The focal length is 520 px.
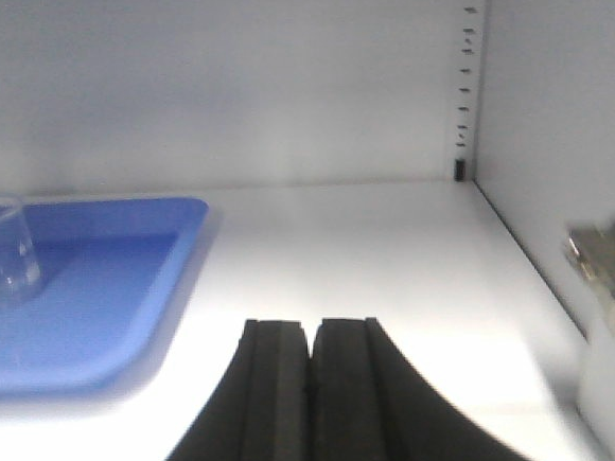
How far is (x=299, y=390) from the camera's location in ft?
0.29

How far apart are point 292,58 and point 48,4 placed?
9.90 inches

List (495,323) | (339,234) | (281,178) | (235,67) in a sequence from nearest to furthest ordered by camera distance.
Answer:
1. (495,323)
2. (339,234)
3. (235,67)
4. (281,178)

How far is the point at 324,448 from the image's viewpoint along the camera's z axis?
0.07m

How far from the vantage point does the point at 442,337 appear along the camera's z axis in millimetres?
335

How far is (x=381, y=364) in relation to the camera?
3.68 inches

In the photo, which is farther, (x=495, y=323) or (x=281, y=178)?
(x=281, y=178)

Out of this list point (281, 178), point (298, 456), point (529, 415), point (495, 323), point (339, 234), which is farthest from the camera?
point (281, 178)

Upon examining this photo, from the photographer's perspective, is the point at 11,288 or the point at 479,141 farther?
the point at 479,141

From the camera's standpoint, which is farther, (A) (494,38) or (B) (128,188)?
(B) (128,188)

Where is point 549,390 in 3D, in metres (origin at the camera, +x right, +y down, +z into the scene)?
(0.131, 0.087, 0.289)

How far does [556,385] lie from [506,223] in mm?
210

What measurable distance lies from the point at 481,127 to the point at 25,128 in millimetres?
498

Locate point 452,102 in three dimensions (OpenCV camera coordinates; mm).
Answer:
(154, -136, 556)

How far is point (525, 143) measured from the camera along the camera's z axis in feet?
1.40

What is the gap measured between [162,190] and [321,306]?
0.32 meters

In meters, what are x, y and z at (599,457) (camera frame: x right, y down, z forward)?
(0.136, 0.106, 0.249)

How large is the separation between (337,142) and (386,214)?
0.389 feet

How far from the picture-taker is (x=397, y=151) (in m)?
0.58

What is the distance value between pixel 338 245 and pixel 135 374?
0.20 metres

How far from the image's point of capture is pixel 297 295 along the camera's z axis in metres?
0.39

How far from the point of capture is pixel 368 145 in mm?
584

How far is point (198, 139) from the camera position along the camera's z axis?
58.7 centimetres
